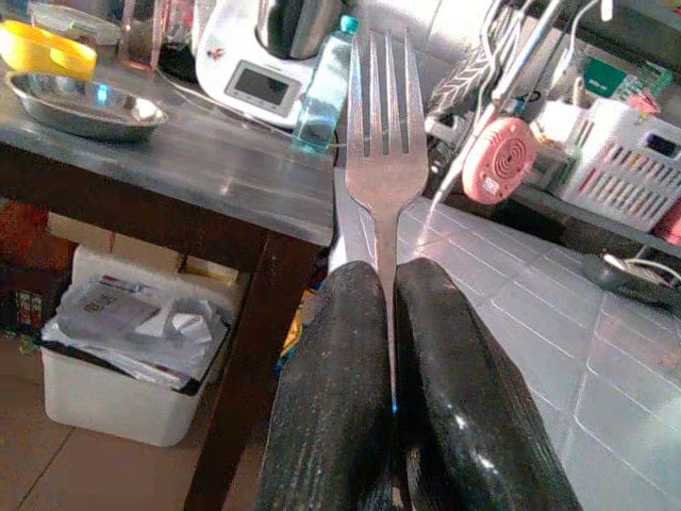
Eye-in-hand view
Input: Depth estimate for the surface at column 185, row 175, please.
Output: 19 in
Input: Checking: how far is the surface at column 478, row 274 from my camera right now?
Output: 21 in
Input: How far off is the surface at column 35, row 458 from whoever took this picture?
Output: 34 in
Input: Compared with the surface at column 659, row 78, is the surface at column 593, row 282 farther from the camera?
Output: no
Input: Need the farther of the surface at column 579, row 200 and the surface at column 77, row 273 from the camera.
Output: the surface at column 77, row 273
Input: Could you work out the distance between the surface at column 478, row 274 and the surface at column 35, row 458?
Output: 37 in
